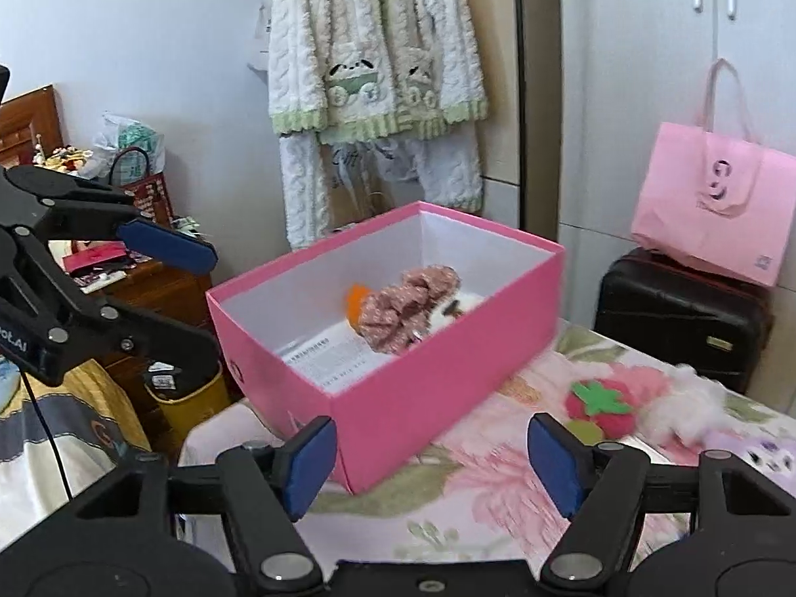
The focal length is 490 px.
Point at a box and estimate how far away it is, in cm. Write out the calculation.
Position in the image: (271, 310)
Endpoints: (252, 405), (562, 265)
Size in the image = sqrt((562 - 252)**2 + (405 - 265)**2) = 340 px
True size ~ 32.3 cm
Depth = focal length * true size / size in the image = 490 * 32.3 / 340 = 46.5 cm
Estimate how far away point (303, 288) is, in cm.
49.8
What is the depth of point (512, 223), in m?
1.420
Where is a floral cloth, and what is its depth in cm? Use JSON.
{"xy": [468, 500], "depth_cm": 35.5}
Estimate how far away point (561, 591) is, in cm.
5.3
